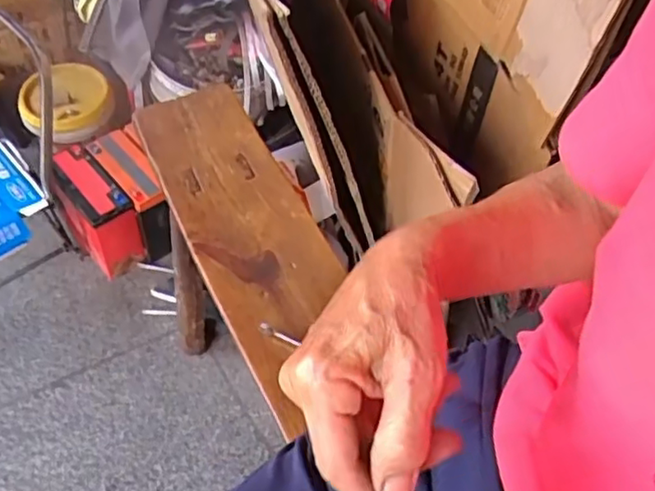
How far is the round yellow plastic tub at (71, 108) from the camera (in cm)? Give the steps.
Endpoints: (17, 103), (115, 103)
Physical size ≈ 18.6 cm
Size in the image = 115 - 17 = 98 px
Focal length ≈ 640 px
Distance = focal length · physical size / size in the image = 640 · 18.6 / 98 = 121.5 cm
